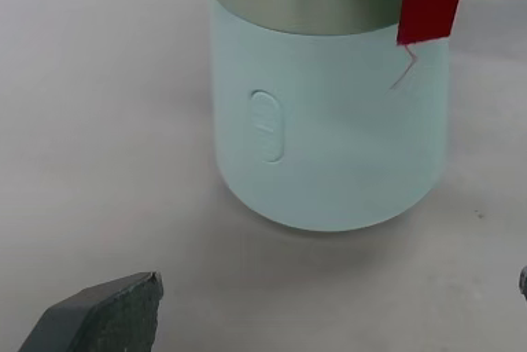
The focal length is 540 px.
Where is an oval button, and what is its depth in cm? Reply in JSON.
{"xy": [266, 113], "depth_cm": 15.3}
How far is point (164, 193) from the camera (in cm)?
20.2
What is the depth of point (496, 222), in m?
0.192
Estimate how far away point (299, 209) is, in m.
0.169
